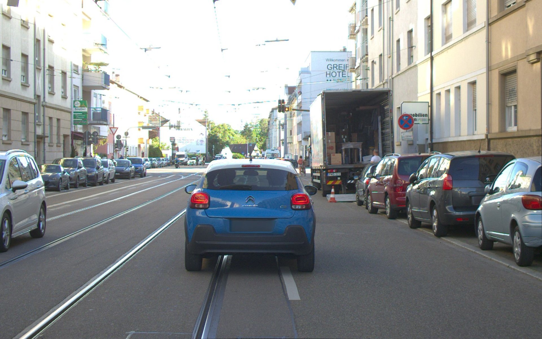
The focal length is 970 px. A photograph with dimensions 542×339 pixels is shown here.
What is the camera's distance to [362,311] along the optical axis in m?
9.59

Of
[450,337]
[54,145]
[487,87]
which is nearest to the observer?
[450,337]

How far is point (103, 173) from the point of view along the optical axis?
53.8m

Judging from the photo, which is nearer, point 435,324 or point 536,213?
point 435,324

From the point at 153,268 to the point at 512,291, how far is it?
4.78 meters

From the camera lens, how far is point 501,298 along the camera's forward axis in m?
10.4

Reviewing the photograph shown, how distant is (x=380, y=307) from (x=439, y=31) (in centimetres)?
3246

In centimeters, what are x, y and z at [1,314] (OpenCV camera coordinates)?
(-255, 141, 921)

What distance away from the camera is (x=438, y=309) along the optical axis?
383 inches

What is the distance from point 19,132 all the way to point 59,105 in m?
10.0

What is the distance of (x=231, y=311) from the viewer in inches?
373

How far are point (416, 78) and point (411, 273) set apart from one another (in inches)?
1324

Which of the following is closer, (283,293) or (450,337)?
(450,337)

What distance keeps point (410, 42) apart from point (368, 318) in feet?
128

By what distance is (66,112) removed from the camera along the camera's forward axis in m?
63.0

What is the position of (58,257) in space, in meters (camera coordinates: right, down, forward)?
(-3.13, 1.35, 14.39)

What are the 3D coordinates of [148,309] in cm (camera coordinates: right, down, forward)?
(-117, 138, 936)

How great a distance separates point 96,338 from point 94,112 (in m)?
61.8

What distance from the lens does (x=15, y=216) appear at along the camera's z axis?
50.7 feet

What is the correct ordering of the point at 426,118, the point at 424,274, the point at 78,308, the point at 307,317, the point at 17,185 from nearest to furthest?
the point at 307,317 → the point at 78,308 → the point at 424,274 → the point at 17,185 → the point at 426,118

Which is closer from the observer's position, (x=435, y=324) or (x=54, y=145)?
(x=435, y=324)

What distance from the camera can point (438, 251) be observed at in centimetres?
1566

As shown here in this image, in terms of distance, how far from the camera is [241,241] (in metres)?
11.8
